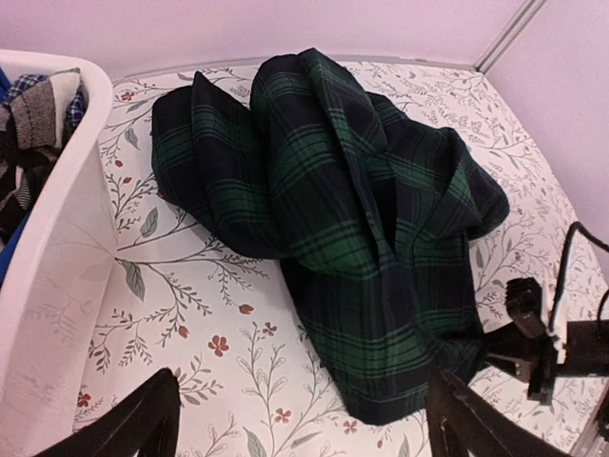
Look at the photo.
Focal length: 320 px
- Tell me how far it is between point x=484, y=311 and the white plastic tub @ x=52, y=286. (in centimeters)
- The distance from point x=484, y=311 to the white plastic tub @ x=52, y=286 is 40.9cm.
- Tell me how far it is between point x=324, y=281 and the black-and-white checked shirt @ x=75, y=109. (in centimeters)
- The distance from point x=324, y=281 to the black-and-white checked shirt @ x=75, y=109 is 19.6cm.
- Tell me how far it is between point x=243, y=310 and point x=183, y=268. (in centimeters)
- The distance from point x=243, y=310 to point x=183, y=268 is 6.3cm.
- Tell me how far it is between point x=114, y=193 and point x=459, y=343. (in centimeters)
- The distance from point x=114, y=193 to point x=459, y=343 is 36.4cm.
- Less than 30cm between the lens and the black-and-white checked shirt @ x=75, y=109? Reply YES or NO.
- YES
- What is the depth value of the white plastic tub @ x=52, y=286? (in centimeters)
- Seen from the camera, the white plastic tub @ x=52, y=286 lies at a depth of 11.5cm.
